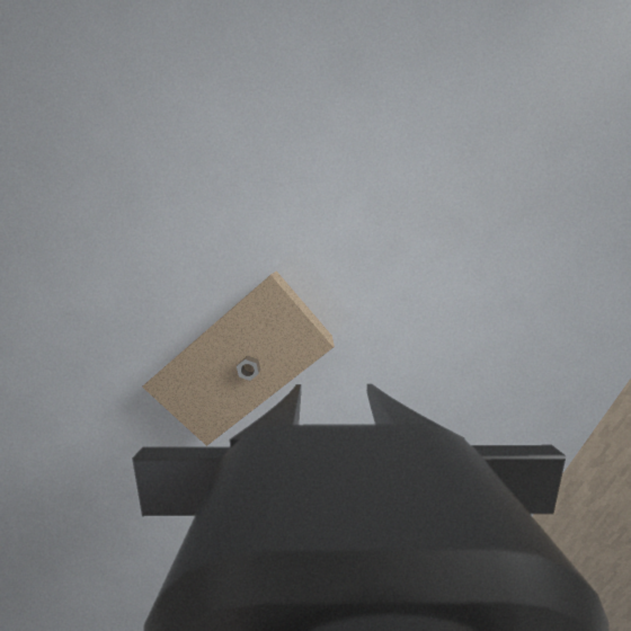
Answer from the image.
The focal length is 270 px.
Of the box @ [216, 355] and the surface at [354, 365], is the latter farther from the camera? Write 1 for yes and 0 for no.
1
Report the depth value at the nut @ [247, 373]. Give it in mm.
216 mm
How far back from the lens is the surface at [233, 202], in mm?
218 mm
